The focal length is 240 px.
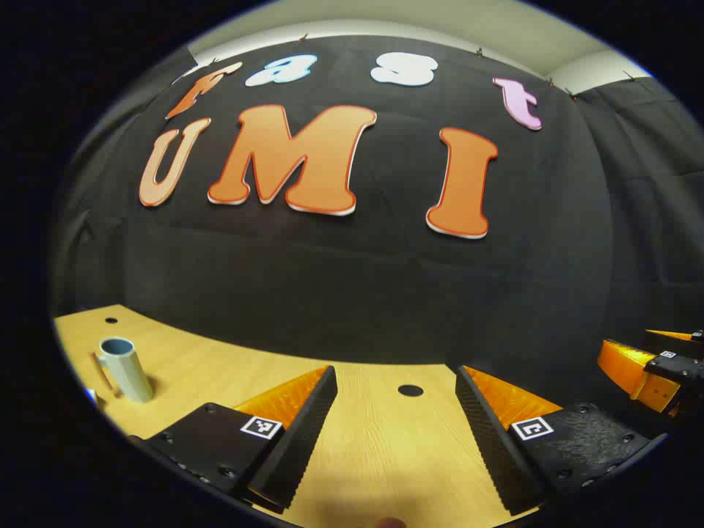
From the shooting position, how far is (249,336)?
1.874 feet

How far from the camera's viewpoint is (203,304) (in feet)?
1.85

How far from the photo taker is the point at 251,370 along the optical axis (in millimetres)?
481

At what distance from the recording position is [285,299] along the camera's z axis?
1.827ft

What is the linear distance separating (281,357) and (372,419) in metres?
0.32

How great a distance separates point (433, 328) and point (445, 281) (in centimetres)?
13.8

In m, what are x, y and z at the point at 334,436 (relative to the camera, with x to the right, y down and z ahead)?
(-0.048, 0.331, 0.297)

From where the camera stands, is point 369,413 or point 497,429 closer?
point 497,429

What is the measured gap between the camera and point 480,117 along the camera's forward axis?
18.80 inches

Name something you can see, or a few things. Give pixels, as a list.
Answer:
- desktop (378, 447)
- cup (125, 369)

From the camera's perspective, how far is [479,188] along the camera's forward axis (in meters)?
0.49

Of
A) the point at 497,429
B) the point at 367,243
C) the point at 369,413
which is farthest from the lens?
the point at 367,243

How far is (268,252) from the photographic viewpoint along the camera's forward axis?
547 mm

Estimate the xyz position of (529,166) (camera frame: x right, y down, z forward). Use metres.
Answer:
(0.489, -0.327, 0.471)

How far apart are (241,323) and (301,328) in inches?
6.85

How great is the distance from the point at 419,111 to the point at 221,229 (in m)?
0.63

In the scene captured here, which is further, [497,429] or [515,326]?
[515,326]

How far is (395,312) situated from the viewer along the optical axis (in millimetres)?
535
